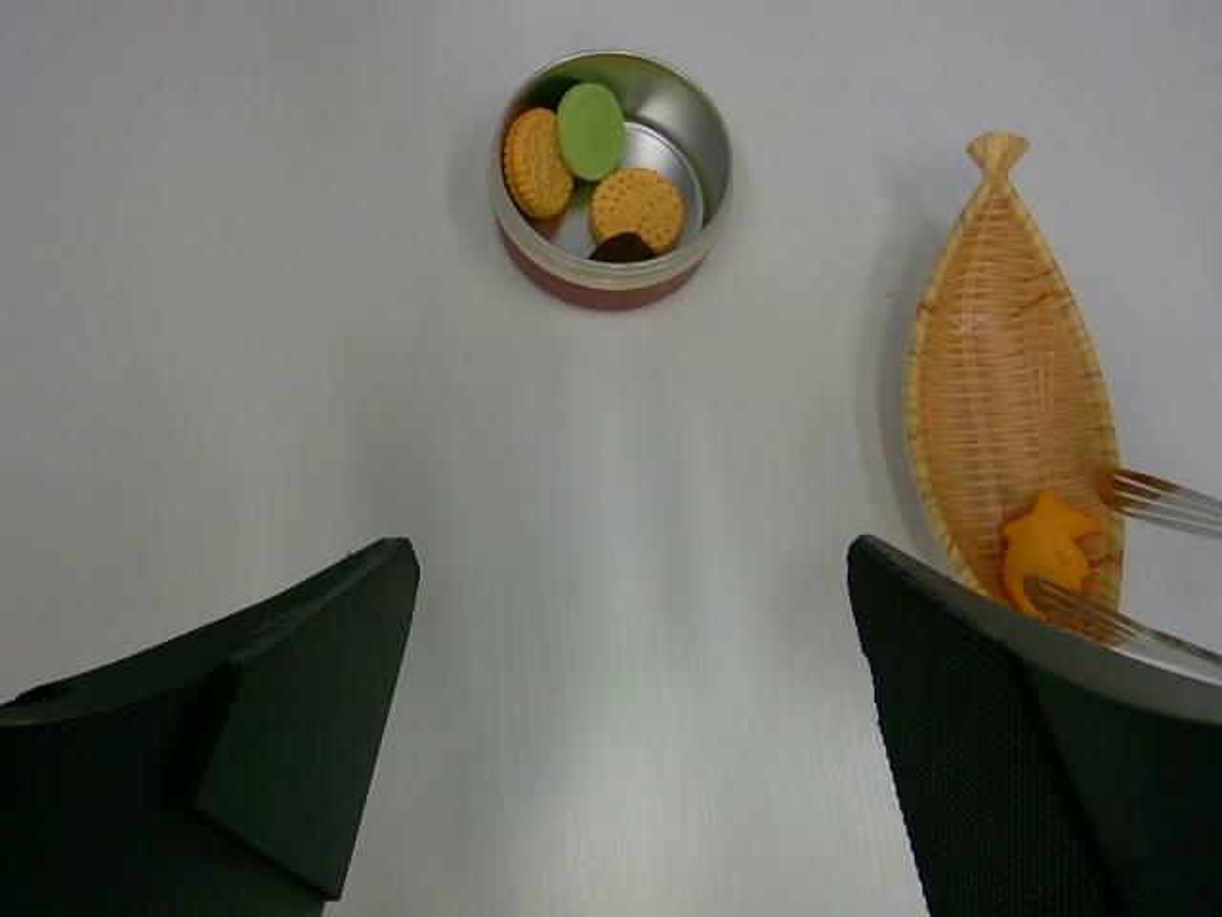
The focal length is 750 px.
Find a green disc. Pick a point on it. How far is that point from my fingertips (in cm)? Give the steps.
Where the fingertips would meet: pixel (625, 555), depth ~ 14.9 cm
Green disc: pixel (587, 115), depth ~ 35.8 cm
Ahead = object depth - fingertip depth = 35.8 - 14.9 = 20.9 cm
Right of the fingertips ~ -1.7 cm
Down from the fingertips ~ -18.5 cm
Distance = sqrt(ahead**2 + right**2 + down**2) = sqrt(20.9**2 + (-1.7)**2 + (-18.5)**2) = 28.0 cm
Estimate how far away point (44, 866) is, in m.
0.062
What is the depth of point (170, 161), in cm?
37.3
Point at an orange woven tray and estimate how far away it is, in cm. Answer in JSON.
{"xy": [1007, 411], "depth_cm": 38.6}
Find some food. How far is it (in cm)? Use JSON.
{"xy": [1041, 539], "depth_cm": 35.5}
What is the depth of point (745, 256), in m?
0.395
